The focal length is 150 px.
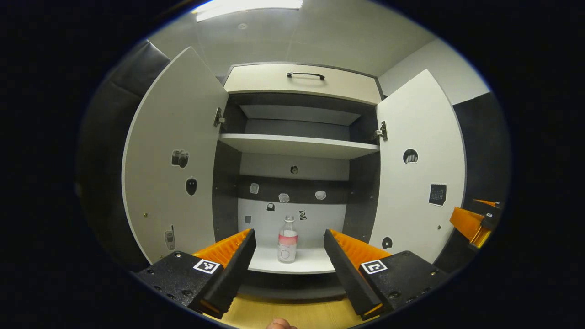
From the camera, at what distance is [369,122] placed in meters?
0.43

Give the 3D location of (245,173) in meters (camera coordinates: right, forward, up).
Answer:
(-0.202, 0.604, -0.031)

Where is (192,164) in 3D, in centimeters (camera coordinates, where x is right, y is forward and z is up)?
(-21.1, 25.7, 0.6)

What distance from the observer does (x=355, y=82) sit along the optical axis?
0.37m

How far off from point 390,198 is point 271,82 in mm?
493

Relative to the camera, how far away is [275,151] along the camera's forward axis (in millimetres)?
541

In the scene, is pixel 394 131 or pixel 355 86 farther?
pixel 355 86

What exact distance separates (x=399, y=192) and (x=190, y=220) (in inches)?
18.09

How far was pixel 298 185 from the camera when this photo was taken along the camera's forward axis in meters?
0.59

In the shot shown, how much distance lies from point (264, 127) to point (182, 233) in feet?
1.85

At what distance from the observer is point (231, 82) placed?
0.38m

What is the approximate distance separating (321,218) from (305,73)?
629 mm

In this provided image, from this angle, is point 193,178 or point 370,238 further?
point 370,238

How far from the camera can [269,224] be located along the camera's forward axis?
0.58 meters

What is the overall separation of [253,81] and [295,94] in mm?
148

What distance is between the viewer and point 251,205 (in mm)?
589

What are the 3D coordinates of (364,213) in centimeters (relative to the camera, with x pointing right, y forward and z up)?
(23.8, 41.9, -17.5)

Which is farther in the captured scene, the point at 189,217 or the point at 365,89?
the point at 365,89

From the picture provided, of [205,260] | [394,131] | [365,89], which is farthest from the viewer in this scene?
[365,89]

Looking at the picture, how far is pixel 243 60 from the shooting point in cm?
86.8

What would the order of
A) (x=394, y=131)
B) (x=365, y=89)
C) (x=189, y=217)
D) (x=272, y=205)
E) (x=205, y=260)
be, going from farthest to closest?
(x=272, y=205)
(x=365, y=89)
(x=394, y=131)
(x=189, y=217)
(x=205, y=260)

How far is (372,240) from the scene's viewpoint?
310mm

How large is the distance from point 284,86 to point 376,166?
15.26 inches
